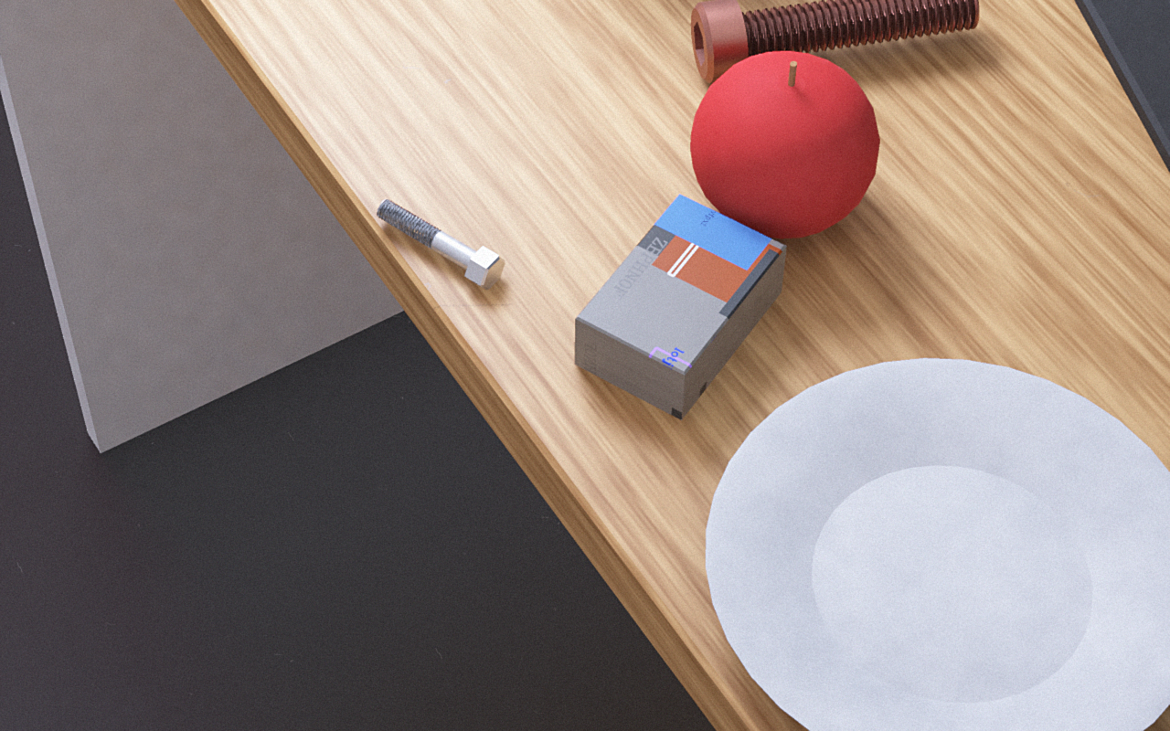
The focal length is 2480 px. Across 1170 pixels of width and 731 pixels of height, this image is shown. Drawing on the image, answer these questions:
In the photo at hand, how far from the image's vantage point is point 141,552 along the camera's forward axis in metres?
1.596

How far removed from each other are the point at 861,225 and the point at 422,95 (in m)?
0.175

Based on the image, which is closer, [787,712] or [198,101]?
[787,712]

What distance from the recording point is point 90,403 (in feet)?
5.248

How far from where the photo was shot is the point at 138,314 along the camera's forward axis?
1.564m

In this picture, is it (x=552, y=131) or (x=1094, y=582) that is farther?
(x=552, y=131)

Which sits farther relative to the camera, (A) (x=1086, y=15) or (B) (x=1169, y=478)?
(A) (x=1086, y=15)

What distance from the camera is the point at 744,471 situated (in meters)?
0.825

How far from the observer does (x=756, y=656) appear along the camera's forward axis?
781 mm

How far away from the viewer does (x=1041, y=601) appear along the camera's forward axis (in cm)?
80.9

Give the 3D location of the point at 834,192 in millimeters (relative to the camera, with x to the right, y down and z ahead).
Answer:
(87, -61, 870)

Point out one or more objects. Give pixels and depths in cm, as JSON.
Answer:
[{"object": "bolt", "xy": [815, 26], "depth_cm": 94.4}]

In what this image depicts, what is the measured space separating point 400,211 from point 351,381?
78.8 centimetres

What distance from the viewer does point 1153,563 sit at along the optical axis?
809mm

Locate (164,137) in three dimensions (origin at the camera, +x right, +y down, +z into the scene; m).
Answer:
(-0.247, -0.134, 1.463)

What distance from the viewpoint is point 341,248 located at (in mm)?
1630

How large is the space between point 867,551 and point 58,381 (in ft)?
3.181

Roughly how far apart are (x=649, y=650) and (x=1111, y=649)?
2.552ft
